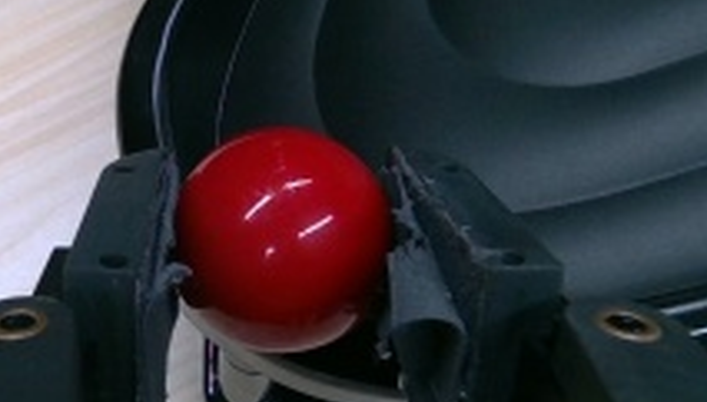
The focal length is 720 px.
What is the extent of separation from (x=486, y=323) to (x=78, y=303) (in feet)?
0.14

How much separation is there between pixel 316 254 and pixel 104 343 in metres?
0.03

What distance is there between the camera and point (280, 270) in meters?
0.09

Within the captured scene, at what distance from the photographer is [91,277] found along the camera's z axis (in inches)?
2.75

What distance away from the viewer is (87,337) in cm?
7.1

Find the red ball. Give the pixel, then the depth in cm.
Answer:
[283,234], 9.0 cm

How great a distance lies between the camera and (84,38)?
10.68 inches

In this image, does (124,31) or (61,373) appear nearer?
(61,373)

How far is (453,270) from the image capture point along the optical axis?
0.09 m

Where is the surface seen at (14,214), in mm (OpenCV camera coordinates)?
(-119, 5, 237)

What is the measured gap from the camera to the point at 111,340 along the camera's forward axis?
0.07 m

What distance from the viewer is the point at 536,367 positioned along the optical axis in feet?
0.26

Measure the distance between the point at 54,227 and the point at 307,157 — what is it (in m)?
0.17

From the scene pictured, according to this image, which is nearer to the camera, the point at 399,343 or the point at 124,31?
the point at 399,343

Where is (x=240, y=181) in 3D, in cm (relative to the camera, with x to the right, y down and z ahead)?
(-1.5, -0.3, 9.1)

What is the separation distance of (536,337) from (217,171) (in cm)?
4.3

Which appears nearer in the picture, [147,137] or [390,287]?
[390,287]

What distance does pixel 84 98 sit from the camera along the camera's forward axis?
0.26 meters
